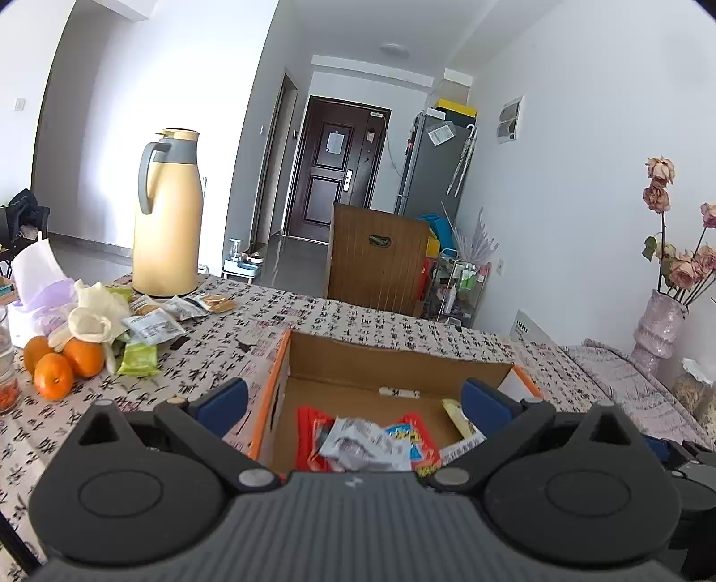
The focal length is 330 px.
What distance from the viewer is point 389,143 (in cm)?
438.1

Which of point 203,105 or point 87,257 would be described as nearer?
point 203,105

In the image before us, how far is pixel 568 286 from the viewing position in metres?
1.226

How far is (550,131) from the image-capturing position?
1456mm

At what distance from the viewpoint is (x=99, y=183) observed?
2.436 meters

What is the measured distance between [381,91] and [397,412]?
4808 millimetres

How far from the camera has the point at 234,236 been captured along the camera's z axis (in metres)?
2.897

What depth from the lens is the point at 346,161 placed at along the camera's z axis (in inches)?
177.36

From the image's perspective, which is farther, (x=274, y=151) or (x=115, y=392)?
(x=274, y=151)

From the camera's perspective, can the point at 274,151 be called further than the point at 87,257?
Yes

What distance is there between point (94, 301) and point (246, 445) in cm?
28.2

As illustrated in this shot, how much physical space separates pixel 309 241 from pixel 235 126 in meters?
2.452

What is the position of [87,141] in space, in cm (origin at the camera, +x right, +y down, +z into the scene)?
(-270.8, -158.3, 227.8)

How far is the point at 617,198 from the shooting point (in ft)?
3.093

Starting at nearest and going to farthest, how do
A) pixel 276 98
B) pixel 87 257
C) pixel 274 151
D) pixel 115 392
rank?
1. pixel 115 392
2. pixel 87 257
3. pixel 276 98
4. pixel 274 151

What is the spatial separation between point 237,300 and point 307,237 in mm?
4203

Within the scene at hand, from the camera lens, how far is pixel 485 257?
219.7 cm

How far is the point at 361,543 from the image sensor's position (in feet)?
0.139

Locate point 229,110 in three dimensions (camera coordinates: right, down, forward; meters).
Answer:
(-1.025, -1.530, 2.287)

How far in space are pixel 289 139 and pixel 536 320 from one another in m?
3.622

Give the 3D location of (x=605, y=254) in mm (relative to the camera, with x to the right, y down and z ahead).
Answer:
(953, -168, 1005)

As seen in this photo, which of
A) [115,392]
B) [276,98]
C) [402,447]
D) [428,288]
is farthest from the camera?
[276,98]

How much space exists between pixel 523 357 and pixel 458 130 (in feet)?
9.066
